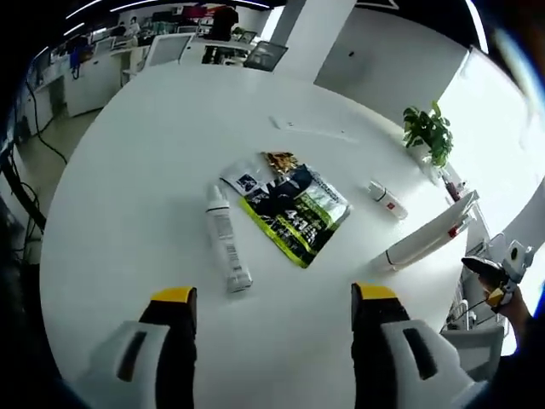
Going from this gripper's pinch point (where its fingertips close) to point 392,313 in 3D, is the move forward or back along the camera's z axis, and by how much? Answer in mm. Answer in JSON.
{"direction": "back", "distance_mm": 66}

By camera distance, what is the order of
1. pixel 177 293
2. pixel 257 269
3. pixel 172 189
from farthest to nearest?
1. pixel 172 189
2. pixel 257 269
3. pixel 177 293

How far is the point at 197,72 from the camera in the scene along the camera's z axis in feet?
1.626

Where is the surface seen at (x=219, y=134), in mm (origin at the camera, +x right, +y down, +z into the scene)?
(-103, -128, 297)

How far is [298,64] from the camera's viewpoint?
83.04 inches

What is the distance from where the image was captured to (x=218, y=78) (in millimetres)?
490

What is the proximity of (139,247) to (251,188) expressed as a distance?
0.539 feet

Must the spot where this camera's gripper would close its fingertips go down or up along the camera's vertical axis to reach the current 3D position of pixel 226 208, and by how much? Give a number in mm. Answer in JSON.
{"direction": "up", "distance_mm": 47}

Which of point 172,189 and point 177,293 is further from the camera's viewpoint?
point 172,189

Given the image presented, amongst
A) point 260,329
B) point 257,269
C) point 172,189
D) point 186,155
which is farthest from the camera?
point 186,155

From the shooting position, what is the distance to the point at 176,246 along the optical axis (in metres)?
0.167

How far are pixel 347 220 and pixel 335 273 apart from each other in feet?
0.318

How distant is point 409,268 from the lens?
0.852ft

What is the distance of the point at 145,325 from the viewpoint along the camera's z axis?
0.162 ft

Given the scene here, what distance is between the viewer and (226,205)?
18.5 cm

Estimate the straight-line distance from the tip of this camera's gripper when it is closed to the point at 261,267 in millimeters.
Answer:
66

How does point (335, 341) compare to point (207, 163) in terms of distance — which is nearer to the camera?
point (335, 341)

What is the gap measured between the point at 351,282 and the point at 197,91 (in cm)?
55.0

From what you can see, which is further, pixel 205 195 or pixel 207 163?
pixel 207 163

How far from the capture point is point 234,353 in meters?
0.123

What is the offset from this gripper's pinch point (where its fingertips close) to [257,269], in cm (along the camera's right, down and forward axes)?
(-1.7, 1.9, 5.9)

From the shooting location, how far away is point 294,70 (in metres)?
2.186

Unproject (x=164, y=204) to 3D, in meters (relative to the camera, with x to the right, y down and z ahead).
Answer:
(-0.135, 0.000, 0.189)

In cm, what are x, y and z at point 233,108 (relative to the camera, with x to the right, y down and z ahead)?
(-10.0, -22.6, 37.4)

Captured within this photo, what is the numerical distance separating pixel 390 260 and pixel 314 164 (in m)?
0.219

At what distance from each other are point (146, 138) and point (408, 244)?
0.434 metres

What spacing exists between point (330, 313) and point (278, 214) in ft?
0.465
